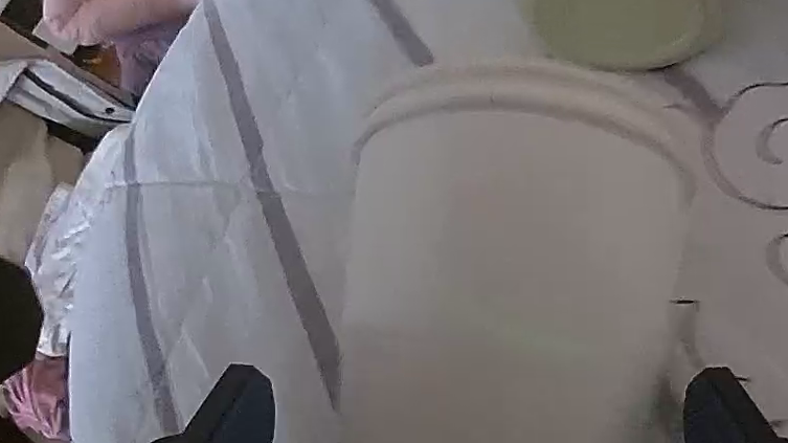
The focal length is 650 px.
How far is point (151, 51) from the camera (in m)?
1.070
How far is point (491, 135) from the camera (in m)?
0.105
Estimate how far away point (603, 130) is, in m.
0.106
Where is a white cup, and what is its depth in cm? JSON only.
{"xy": [519, 197], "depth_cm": 10.4}
